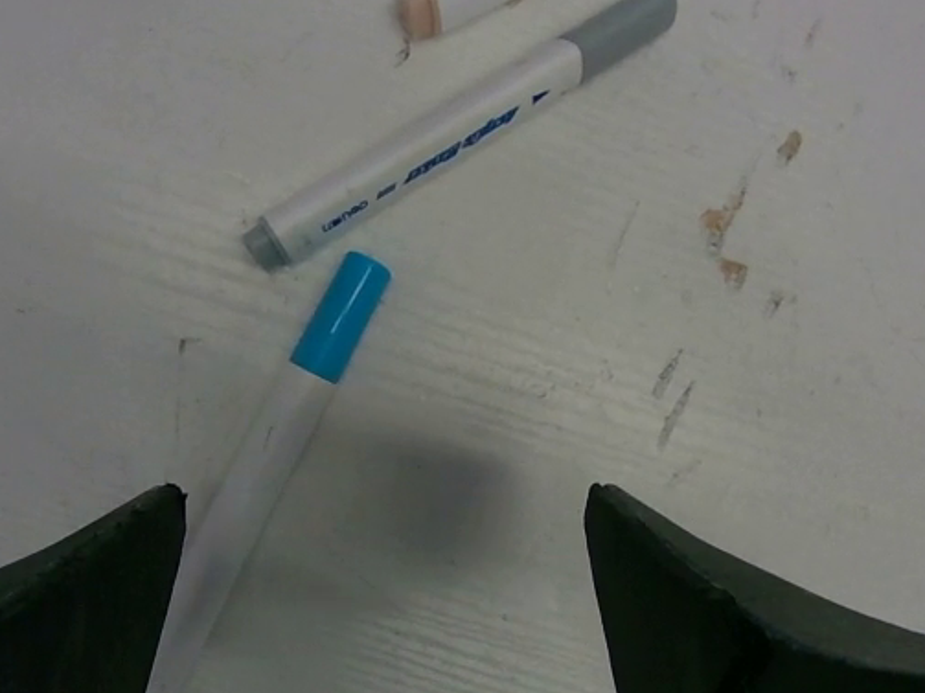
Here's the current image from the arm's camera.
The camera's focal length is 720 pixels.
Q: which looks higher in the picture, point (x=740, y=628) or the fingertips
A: In the picture, the fingertips appear higher than point (x=740, y=628).
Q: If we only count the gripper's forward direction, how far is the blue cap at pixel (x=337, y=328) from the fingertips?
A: 41 mm or so.
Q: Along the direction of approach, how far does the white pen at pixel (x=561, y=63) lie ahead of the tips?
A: 96 mm from the fingertips.
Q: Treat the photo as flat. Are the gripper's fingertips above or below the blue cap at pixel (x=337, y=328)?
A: The gripper's fingertips appear below the blue cap at pixel (x=337, y=328) in the photo.
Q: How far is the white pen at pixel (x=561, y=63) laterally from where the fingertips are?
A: Approximately 40 mm right.
